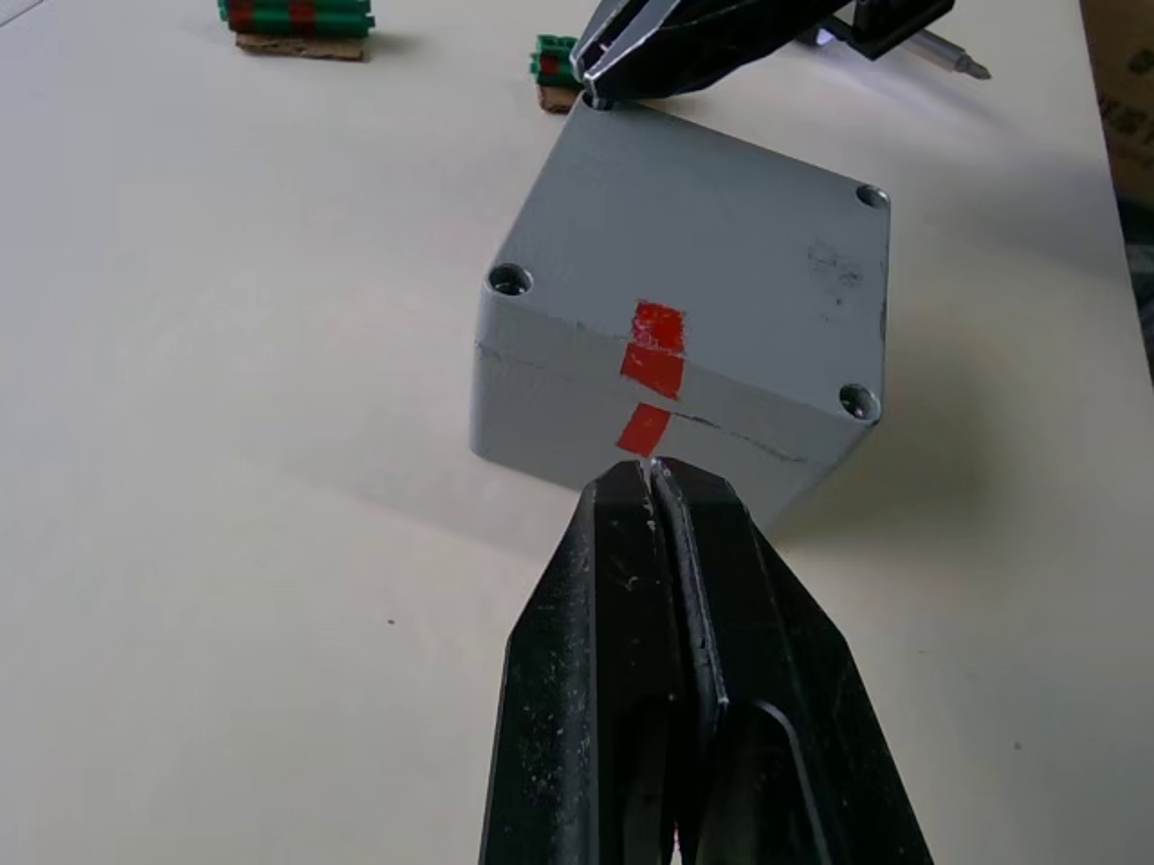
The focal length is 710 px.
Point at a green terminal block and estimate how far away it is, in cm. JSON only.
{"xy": [550, 67], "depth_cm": 24.9}
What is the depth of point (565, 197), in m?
0.146
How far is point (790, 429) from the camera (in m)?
0.136
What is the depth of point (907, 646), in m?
0.173
